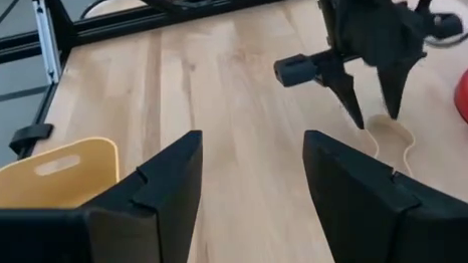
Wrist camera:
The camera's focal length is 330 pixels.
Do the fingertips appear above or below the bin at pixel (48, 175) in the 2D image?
above
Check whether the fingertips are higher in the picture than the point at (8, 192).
yes
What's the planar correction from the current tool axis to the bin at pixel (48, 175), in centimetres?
19.2 to the left, 15.0 down
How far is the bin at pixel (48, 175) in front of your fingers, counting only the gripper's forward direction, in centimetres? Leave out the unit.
18.9
